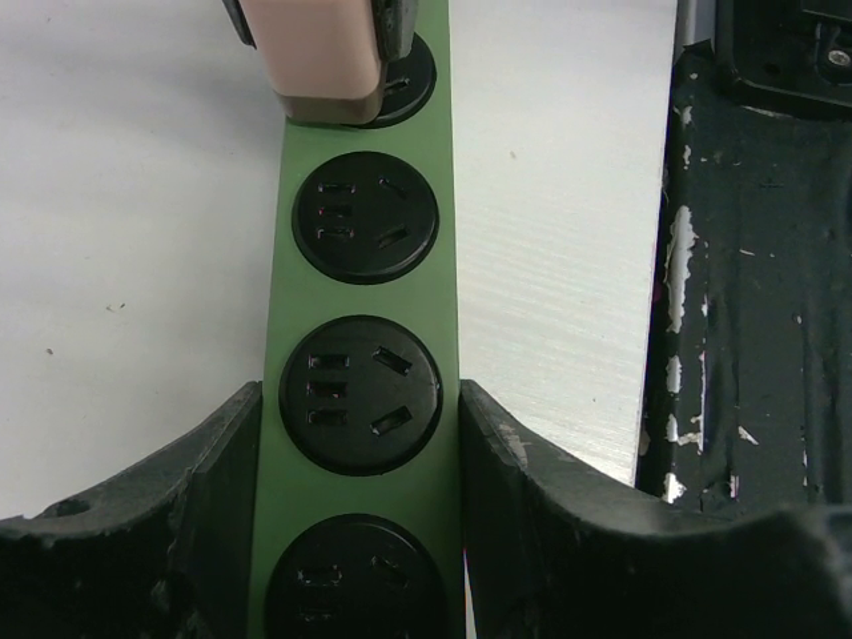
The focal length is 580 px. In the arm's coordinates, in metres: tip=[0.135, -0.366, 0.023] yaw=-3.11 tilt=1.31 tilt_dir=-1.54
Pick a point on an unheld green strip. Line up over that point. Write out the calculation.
Unheld green strip: at (409, 495)
Spot straight below the gripper: (362, 393)
Gap right in the image ~ 0.010 m
Gap up in the image ~ -0.027 m
Image right, in the arm's axes = (cos(yaw), sin(yaw)) = (cos(-3.11), sin(-3.11)) = (-1.000, -0.032)
Image up, in the arm's axes = (-sin(yaw), cos(yaw)) = (0.032, -1.000)
Move = gap right * image right + gap up * image up = 0.010 * (-1.000, -0.032) + (-0.027) * (0.032, -1.000) = (-0.011, 0.027) m
New position = tip + move = (0.135, -0.366) + (-0.011, 0.027) = (0.124, -0.339) m
Length of the move = sqrt((-0.011)**2 + 0.027**2) = 0.029 m
Lined up to begin with (within 0.02 m)? 0.029 >= 0.02, so no
